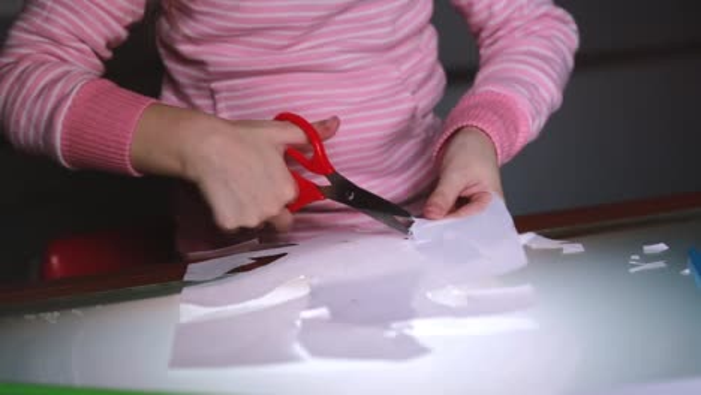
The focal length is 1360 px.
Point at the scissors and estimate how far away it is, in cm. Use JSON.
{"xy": [337, 183], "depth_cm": 99.7}
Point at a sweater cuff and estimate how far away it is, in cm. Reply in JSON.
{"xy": [490, 123], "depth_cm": 107.2}
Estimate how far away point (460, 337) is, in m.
0.81
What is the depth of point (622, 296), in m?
0.84
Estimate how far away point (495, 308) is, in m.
0.83
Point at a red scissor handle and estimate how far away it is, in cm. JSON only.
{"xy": [307, 163], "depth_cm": 100.8}
